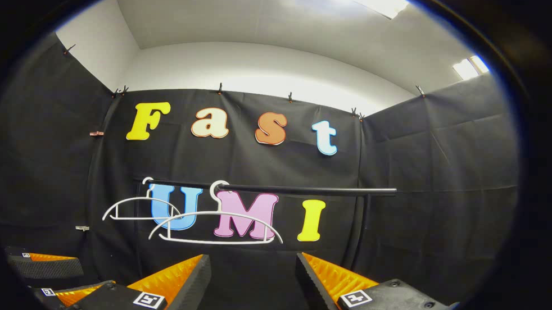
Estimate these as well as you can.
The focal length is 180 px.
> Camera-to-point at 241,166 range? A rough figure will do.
approximately 862mm
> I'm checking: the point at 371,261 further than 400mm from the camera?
yes
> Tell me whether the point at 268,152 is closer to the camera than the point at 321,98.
yes
